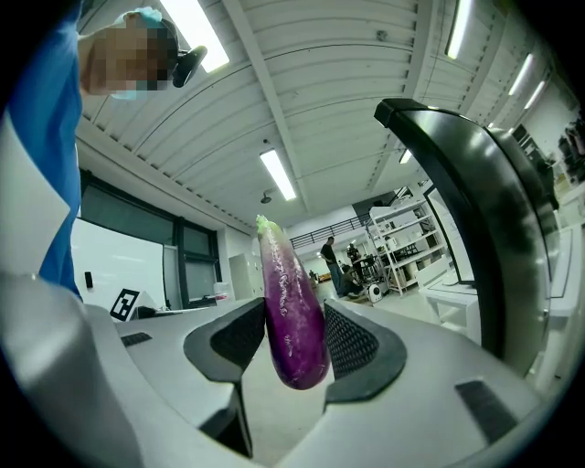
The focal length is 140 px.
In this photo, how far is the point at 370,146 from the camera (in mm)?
2220

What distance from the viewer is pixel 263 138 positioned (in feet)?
5.48

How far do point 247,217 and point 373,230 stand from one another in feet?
11.53

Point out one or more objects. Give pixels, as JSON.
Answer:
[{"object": "eggplant", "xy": [292, 311]}]

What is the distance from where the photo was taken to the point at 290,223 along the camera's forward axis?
4079 mm

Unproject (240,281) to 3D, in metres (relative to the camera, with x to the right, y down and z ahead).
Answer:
(-1.100, 1.000, 2.632)

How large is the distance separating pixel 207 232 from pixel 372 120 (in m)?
3.97

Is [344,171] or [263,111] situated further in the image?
[344,171]

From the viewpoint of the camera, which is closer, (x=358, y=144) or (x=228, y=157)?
(x=228, y=157)

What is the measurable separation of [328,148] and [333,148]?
9.0cm

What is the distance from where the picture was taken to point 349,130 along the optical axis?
1818 mm

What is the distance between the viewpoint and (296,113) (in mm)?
1445

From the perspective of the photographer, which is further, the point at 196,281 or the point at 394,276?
the point at 394,276

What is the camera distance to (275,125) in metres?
1.53

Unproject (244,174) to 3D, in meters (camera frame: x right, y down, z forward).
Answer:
(-0.861, -1.019, 2.190)

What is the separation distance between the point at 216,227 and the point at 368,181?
4.14 m

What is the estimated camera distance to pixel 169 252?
6.061 ft

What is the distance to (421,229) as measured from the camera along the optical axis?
4.43m
